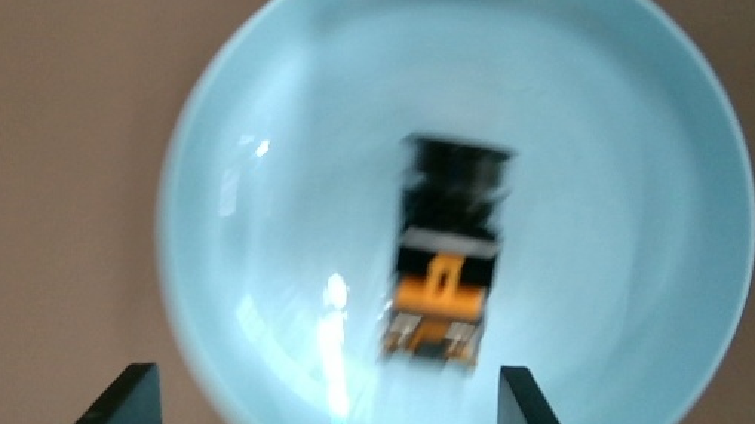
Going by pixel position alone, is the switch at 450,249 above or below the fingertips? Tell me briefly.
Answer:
The switch at 450,249 appears above the fingertips in the picture.
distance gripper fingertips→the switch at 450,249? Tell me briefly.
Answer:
The distance separating the switch at 450,249 from the fingertips is 0.055 meters.
